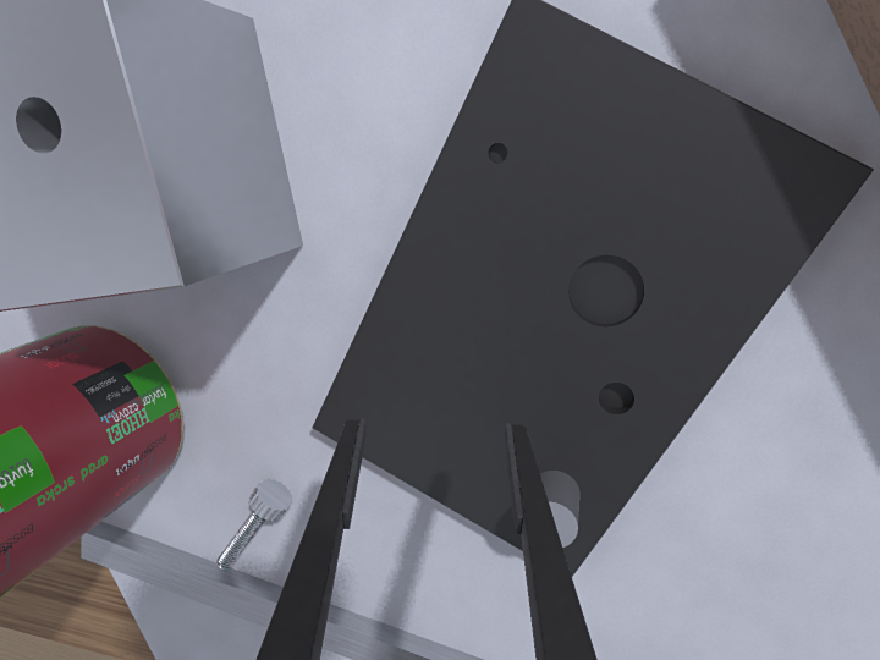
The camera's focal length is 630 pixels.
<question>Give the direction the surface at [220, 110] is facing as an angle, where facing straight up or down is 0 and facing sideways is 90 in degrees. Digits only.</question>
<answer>90</answer>
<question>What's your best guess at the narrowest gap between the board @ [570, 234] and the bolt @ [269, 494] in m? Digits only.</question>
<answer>0.03</answer>
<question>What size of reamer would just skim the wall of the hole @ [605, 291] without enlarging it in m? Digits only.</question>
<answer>0.02</answer>
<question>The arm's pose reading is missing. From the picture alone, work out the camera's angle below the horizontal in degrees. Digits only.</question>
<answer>69</answer>
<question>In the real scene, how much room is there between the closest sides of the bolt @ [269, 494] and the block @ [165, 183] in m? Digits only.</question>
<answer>0.08</answer>
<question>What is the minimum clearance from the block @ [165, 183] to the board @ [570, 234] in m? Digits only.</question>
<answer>0.03</answer>
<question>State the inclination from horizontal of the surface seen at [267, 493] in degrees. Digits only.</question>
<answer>90</answer>
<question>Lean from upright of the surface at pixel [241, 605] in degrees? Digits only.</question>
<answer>90</answer>
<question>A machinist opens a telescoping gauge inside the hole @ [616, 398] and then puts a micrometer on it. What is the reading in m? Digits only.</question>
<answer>0.01</answer>
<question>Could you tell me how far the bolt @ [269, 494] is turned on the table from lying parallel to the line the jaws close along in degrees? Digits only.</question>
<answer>56</answer>
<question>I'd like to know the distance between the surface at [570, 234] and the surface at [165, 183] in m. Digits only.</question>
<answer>0.11</answer>
